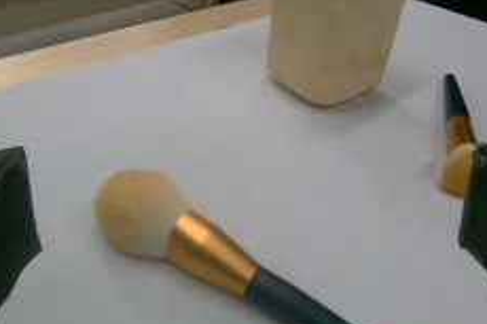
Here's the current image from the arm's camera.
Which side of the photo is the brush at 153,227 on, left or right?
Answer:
left
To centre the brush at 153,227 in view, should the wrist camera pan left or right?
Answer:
left
